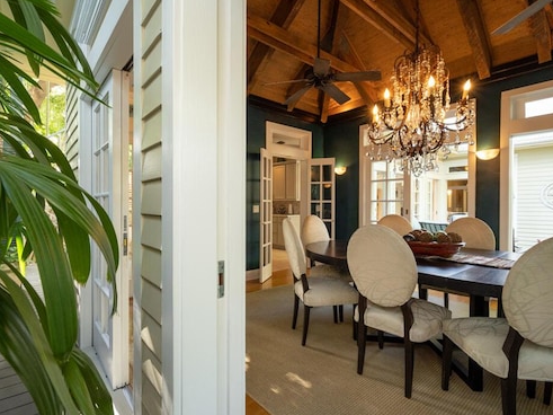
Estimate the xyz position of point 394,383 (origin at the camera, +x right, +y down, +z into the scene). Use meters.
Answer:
(0.77, 1.16, 2.11)

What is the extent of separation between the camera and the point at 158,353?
3.23 feet

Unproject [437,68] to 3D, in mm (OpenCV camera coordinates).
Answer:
(1594, -1395, 3212)

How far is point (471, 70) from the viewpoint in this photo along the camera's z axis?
4.68 metres

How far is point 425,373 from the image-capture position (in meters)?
2.28

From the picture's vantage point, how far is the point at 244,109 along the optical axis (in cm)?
96

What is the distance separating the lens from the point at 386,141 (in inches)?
139

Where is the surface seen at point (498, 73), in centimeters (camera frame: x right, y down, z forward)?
(294, -179, 436)

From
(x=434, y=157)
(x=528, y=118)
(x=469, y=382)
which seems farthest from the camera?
(x=528, y=118)

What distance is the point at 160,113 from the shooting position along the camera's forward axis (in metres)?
0.97

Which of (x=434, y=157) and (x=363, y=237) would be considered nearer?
(x=363, y=237)

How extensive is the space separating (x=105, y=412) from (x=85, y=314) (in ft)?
6.59

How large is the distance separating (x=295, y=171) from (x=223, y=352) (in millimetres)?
7320

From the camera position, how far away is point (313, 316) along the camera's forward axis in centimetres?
333

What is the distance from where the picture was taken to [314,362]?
2345 mm

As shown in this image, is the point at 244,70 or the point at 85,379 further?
the point at 244,70

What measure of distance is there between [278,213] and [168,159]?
7.41 meters

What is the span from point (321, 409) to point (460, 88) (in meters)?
4.81

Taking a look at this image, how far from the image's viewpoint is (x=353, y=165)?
236 inches

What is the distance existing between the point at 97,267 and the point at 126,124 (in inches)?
40.2

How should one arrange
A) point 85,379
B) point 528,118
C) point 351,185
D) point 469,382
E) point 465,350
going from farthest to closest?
point 351,185 > point 528,118 > point 469,382 > point 465,350 > point 85,379

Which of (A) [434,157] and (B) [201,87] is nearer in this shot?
(B) [201,87]

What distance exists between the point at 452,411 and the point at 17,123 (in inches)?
95.4
